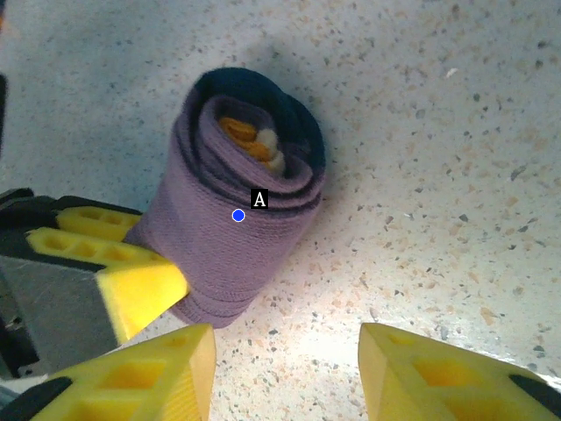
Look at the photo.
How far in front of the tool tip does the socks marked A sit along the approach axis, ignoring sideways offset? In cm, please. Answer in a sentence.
In the pointing direction, the distance still to close between the jaws and the socks marked A is 3.0 centimetres.

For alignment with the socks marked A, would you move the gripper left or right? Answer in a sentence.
Compared with the jaws, the socks marked A is off to the left.

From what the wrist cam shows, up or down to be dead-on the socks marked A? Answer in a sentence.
From the wrist cam's viewpoint, getting the tool on the socks marked A means going up.

